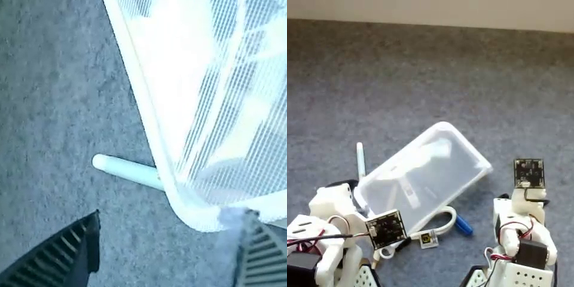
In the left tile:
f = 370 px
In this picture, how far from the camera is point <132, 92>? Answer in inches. Roughly 9.3 inches
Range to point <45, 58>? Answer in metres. Roughly 0.289 metres
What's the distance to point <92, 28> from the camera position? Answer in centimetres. Roughly 25.4 centimetres
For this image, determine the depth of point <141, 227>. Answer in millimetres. Roughly 237 millimetres
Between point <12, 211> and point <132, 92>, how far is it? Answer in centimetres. Roughly 17.6 centimetres
